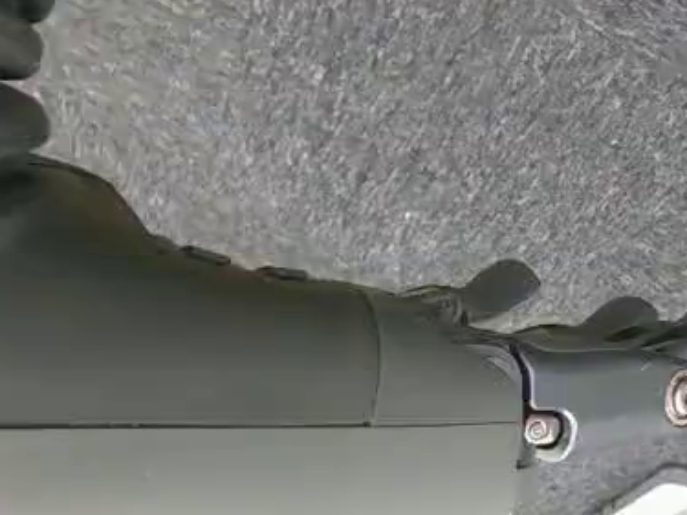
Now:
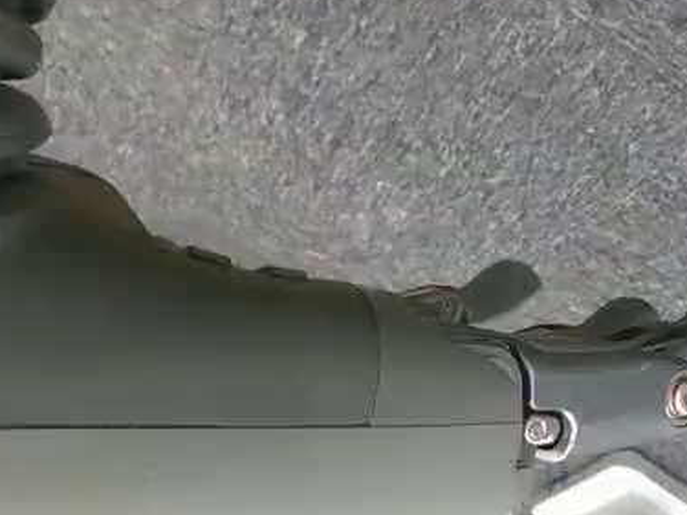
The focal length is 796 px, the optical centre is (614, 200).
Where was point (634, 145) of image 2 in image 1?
[660, 154]
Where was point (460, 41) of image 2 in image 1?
[477, 63]
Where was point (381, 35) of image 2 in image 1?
[399, 64]
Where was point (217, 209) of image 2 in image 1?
[249, 253]
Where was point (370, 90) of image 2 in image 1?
[392, 120]
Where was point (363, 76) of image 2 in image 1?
[384, 106]
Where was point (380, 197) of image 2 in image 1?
[409, 227]
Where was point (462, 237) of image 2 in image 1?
[493, 261]
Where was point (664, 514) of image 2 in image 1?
out of view
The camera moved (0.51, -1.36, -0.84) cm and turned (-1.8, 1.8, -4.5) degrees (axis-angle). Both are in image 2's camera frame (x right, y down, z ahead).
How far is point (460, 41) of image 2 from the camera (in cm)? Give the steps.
Match in image 1: (477, 63)
Lens distortion: small
Without the rotation = (477, 63) rotated by (1.8, -1.8, 4.5) degrees = (463, 25)
Shift in y = 25 - 41 = -16 px
Pixels from centre = 25 - 200 = -175 px
Depth = (focal length * move down - pixels from centre * move ahead) / shift = (796 * (-1.36) - (-175) * (-0.84)) / (-16) = (-1082.56 - 147) / (-16) = -1229.56 / (-16) = 76.8 cm
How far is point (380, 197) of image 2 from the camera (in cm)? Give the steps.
Match in image 1: (409, 227)
Lens distortion: small
Without the rotation = (409, 227) rotated by (1.8, -1.8, 4.5) degrees = (382, 185)
Shift in y = 185 - 197 = -12 px
Pixels from centre = 185 - 200 = -15 px
Depth = (focal length * move down - pixels from centre * move ahead) / shift = (796 * (-1.36) - (-15) * (-0.84)) / (-12) = (-1082.56 - 12.6) / (-12) = -1095.16 / (-12) = 91.3 cm
